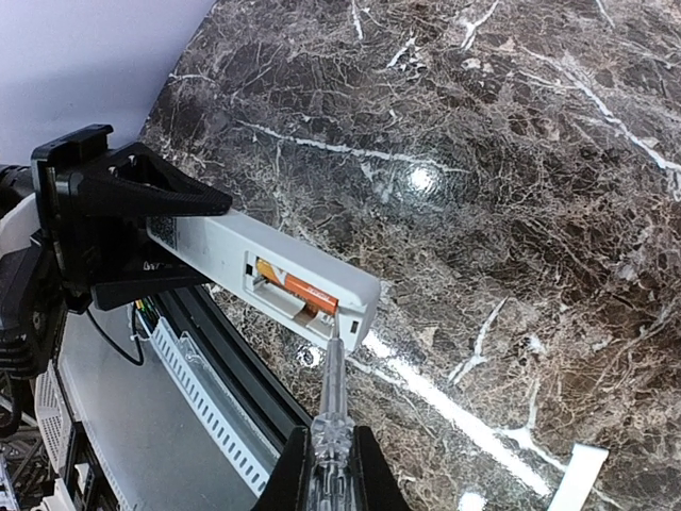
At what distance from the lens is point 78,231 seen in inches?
6.11

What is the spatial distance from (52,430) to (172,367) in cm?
78.7

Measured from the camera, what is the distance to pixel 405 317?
0.270 metres

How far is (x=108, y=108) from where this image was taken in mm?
514

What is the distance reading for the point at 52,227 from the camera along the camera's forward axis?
0.151 m

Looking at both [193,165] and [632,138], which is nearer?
[632,138]

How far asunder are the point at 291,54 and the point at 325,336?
348 millimetres

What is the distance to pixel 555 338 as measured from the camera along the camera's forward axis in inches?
8.20

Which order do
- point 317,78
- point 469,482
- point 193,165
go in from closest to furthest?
point 469,482 < point 317,78 < point 193,165

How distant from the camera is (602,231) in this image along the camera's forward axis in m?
0.198

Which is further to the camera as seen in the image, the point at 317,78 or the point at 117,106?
the point at 117,106

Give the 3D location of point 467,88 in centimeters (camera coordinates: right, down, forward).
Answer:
(11.1, -13.6, 26.1)

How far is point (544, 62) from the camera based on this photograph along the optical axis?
22.6 centimetres

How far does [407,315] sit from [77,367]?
2.343ft

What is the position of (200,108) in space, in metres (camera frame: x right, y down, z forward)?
(-0.181, -0.207, 0.459)

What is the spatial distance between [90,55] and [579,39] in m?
0.655

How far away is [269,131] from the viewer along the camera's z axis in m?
0.374

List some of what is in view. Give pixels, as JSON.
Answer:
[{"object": "clear-handled screwdriver", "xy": [333, 394]}]
